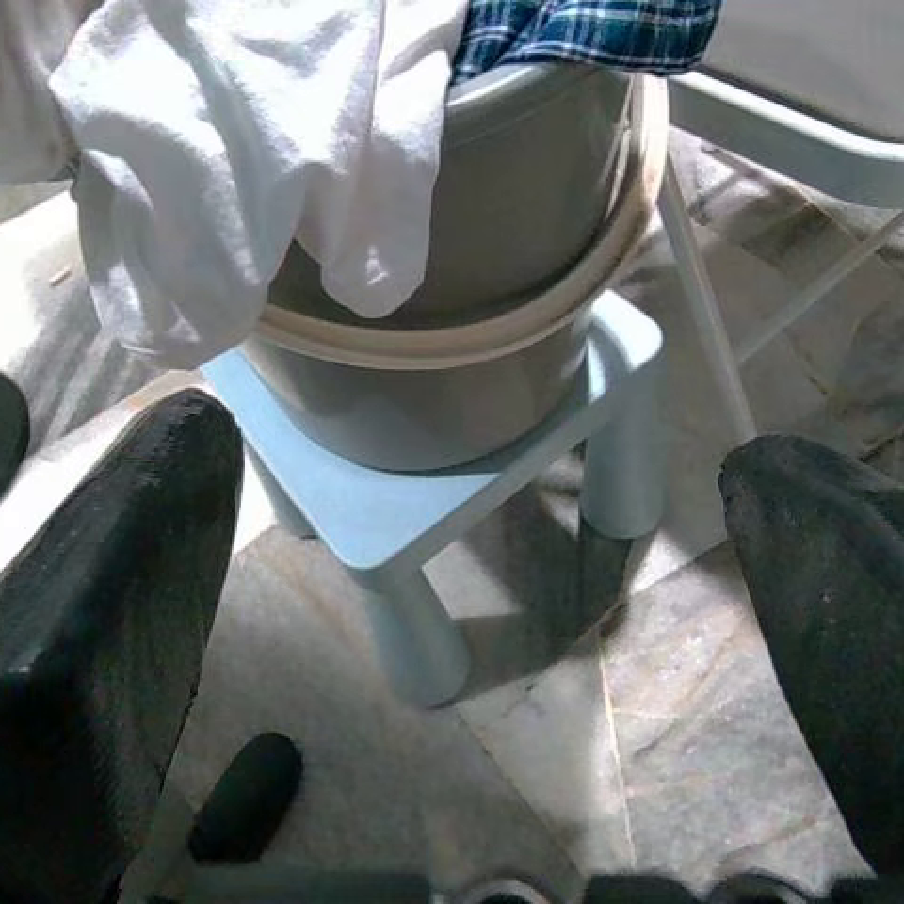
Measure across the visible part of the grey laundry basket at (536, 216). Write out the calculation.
Real size ≈ 30.8 cm
Endpoints: (315, 438), (664, 89)
Size in the image = √((664 − 315)² + (438 − 89)²) = 494 px
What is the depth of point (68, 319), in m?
1.118
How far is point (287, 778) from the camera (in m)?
0.712
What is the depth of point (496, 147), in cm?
28.4
